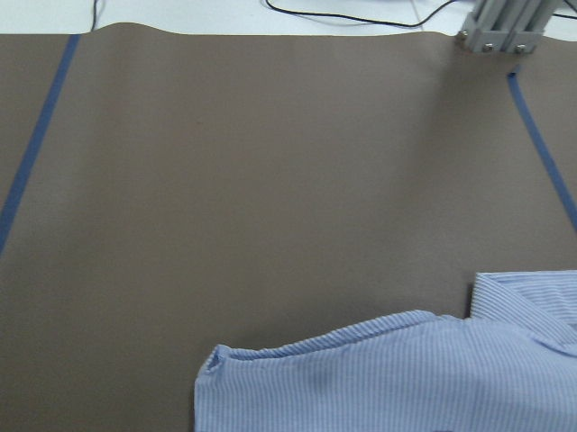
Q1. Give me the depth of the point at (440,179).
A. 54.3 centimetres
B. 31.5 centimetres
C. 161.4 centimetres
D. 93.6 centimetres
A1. B. 31.5 centimetres

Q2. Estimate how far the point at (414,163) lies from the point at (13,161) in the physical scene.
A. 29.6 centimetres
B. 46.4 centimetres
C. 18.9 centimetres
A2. A. 29.6 centimetres

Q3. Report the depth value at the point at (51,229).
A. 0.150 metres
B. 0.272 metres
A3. B. 0.272 metres

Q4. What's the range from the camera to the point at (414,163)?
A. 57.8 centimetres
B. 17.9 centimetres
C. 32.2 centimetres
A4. C. 32.2 centimetres

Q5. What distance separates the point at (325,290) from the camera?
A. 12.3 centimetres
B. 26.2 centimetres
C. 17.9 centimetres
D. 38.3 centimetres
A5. B. 26.2 centimetres

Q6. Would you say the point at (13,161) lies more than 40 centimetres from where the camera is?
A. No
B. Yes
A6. A. No

